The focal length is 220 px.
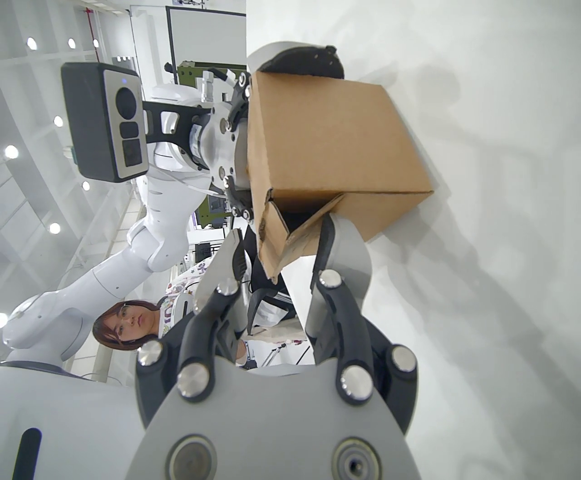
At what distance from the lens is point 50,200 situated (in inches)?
151.26

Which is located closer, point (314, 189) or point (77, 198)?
point (314, 189)

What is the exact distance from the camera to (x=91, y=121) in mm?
115

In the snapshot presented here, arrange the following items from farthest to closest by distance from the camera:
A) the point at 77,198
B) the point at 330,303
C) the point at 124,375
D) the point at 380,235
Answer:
1. the point at 77,198
2. the point at 124,375
3. the point at 380,235
4. the point at 330,303

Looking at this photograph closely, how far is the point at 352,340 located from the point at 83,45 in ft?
24.64

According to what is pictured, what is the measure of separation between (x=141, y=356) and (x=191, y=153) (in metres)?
0.20

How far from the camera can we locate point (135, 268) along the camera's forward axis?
0.46 meters

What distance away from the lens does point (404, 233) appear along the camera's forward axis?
13.7cm

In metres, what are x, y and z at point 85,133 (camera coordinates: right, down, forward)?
(-0.119, -0.055, 0.119)

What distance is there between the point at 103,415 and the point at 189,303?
1.883ft

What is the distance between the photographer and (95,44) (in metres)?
4.47

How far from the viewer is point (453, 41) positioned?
0.295ft

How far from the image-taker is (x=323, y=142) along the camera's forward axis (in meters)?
0.11

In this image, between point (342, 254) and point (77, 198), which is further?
point (77, 198)

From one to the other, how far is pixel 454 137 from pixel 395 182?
1.35 inches

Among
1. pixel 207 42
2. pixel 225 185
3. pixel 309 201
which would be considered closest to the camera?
pixel 309 201

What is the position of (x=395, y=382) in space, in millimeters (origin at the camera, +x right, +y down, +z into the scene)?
(32, 45, 60)

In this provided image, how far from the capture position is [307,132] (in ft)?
0.35

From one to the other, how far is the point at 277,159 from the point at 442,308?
0.12 meters

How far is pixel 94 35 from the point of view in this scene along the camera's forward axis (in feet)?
14.36

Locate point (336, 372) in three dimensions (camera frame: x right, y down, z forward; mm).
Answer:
(14, 42, 60)

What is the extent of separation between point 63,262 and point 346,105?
19.552 ft

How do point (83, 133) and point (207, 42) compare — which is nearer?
point (83, 133)
